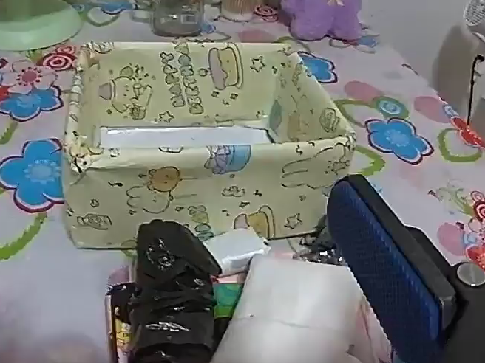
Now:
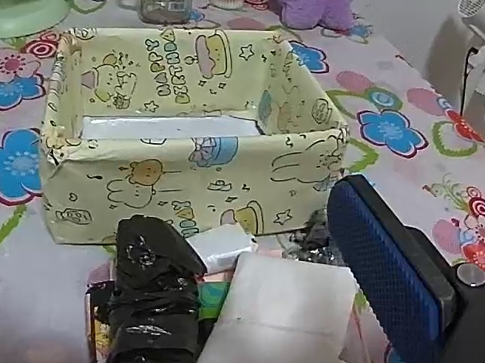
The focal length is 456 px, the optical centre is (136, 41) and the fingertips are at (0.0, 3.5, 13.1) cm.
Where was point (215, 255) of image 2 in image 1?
[229, 258]
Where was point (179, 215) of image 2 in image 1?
[194, 220]
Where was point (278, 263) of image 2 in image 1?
[289, 265]
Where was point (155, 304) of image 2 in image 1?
[174, 302]
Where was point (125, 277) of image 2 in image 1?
[145, 277]
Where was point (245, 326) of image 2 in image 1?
[257, 323]
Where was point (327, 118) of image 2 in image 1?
[335, 126]
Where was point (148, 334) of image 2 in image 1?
[168, 331]
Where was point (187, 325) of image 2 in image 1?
[204, 321]
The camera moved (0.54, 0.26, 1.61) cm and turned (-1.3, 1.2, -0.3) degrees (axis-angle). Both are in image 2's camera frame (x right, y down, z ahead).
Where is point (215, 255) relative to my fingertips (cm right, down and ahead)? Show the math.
In image 1: (229, 258)
Lens distortion: too large to triangulate
Depth by eye ~ 26.2 cm
Right of the camera ~ 5.0 cm
Down from the camera ~ 13.5 cm
Offset = (right, down, depth) - fingertips = (5.0, 13.5, 26.2) - (0.0, 3.5, 13.1) = (5.0, 10.0, 13.1) cm
Between the fingers? no
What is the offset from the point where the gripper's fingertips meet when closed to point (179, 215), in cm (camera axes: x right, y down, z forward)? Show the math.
In image 1: (194, 220)
Lens distortion: too large to triangulate
Depth by eye ~ 28.8 cm
Right of the camera ~ 2.9 cm
Down from the camera ~ 11.7 cm
Offset = (right, down, depth) - fingertips = (2.9, 11.7, 28.8) - (0.0, 3.5, 13.1) = (2.9, 8.2, 15.7) cm
Between the fingers? no
